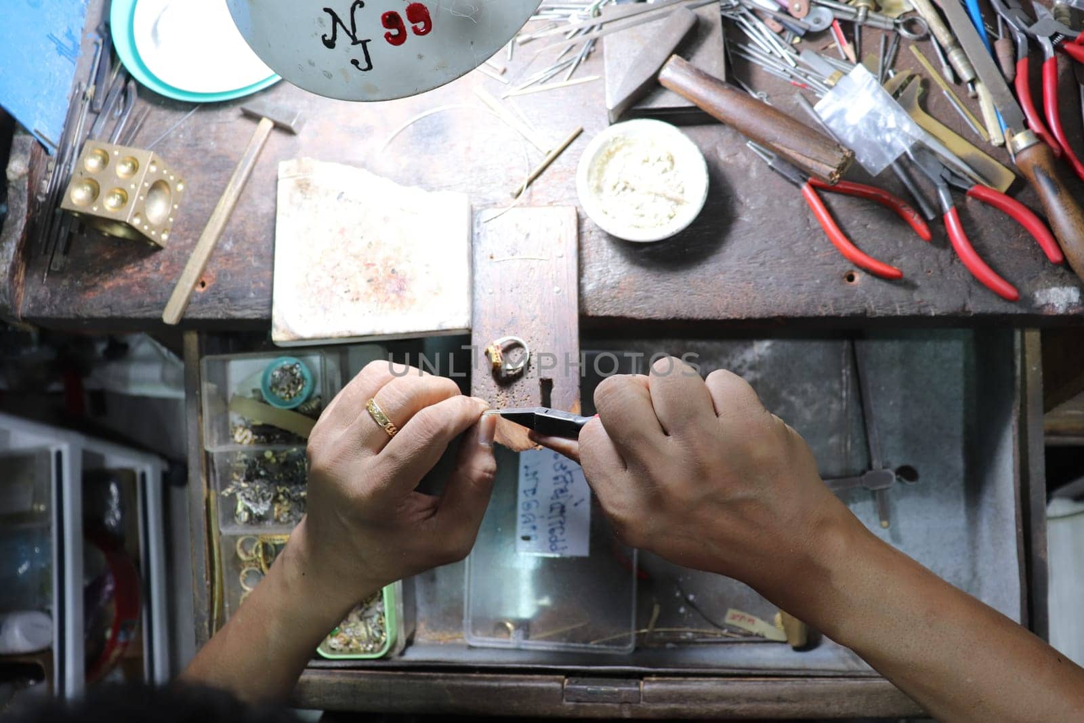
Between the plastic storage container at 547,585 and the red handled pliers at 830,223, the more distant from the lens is the plastic storage container.
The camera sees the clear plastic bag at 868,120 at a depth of 625 mm.
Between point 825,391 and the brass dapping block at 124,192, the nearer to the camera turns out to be the brass dapping block at 124,192.
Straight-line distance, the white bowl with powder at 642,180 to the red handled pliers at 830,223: 128 mm.
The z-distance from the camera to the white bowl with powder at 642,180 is 616 mm.
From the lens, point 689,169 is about 613 mm away.
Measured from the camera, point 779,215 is 632 mm away.
